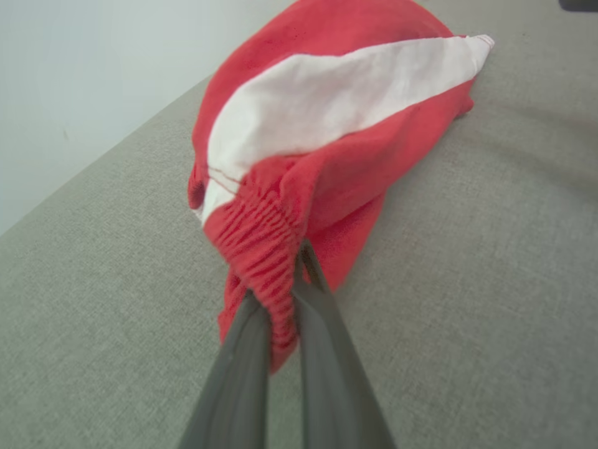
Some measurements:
**What's the z-distance of the garment @ 319,125 from the camera? Report lengths in centimeters. Digits only.**
12.9

**Find which of the spot at pixel 564,187 and the spot at pixel 23,415 lies farther from the camera.**
spot at pixel 564,187

**What depth would a depth sensor at the camera report for the spot at pixel 179,336? Report lengths in centimeters. Digits only.**
14.3

**Checking: how far is the spot at pixel 439,96 from my camera right now? Report lengths in centimeters. Digits only.**
19.9

**Depth of the spot at pixel 407,73 from the viewer? Report lengths in centimeters. Digits only.**
18.4

